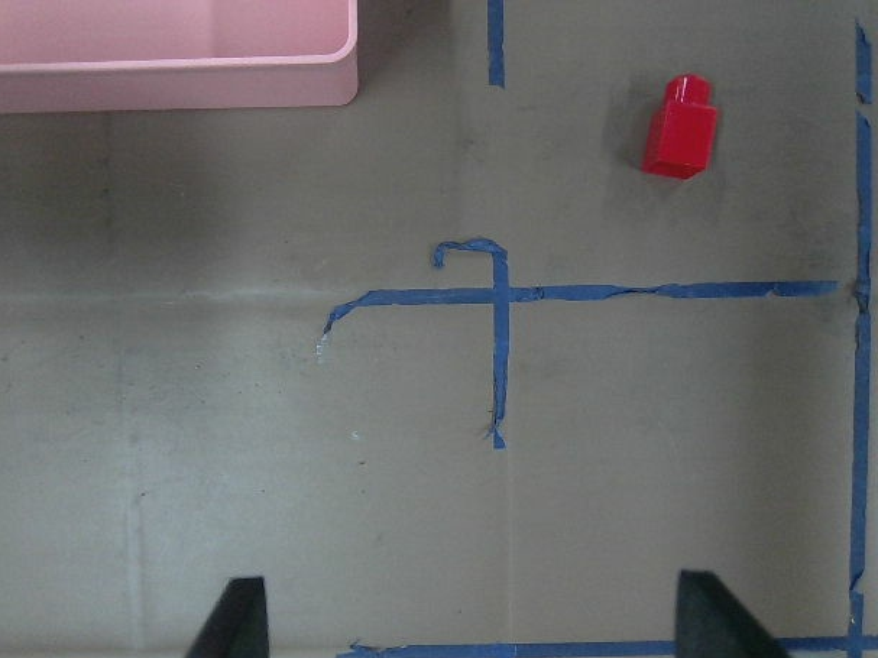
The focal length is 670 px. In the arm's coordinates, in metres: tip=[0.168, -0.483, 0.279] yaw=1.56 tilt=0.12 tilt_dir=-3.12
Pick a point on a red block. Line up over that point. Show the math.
Red block: pixel (680, 141)
Where the gripper would land: (439, 439)
Error right in the picture: about 0.148 m
Error up in the picture: about 0.183 m
Picture right, in the arm's axes = (cos(yaw), sin(yaw)) = (cos(1.56), sin(1.56)) = (0.011, 1.000)
Picture up, in the arm's axes = (-sin(yaw), cos(yaw)) = (-1.000, 0.011)
Move = error right * picture right + error up * picture up = 0.148 * (0.011, 1.000) + 0.183 * (-1.000, 0.011) = (-0.181, 0.150) m
New position = tip + move = (0.168, -0.483) + (-0.181, 0.150) = (-0.013, -0.333) m
Length of the move = sqrt((-0.181)^2 + 0.150^2) = 0.235 m
Already lined up (within 0.02 m)? 0.235 >= 0.02, so no
